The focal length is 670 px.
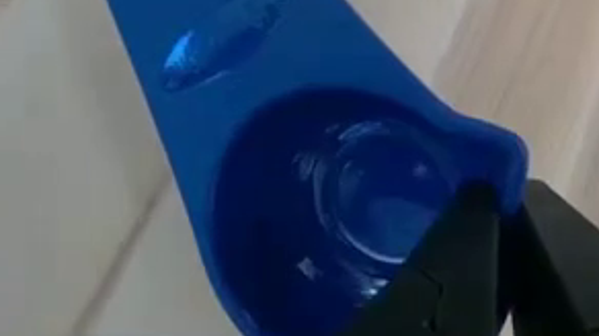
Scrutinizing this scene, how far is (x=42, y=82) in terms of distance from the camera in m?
0.14

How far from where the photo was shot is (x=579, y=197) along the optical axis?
6.39 inches

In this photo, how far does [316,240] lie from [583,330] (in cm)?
5.8

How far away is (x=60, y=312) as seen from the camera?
136 mm

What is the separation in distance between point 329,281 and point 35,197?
0.06m

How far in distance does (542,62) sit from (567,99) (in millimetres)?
12

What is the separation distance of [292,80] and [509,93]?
0.08 metres

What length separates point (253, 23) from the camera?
4.13 inches

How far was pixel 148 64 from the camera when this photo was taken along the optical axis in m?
0.11

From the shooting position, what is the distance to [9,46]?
141 mm

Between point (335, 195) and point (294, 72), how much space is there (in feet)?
0.07

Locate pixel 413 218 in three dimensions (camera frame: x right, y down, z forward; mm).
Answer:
(19, 8, 110)

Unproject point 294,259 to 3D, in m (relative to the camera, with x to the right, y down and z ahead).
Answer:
(0.000, 0.015, 0.112)

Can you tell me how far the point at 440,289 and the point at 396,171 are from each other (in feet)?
0.14

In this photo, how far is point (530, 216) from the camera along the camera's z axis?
8.6cm

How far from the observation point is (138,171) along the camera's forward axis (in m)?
0.14

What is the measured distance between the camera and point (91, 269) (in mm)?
138

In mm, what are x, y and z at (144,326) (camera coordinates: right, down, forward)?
(-28, 30, 138)
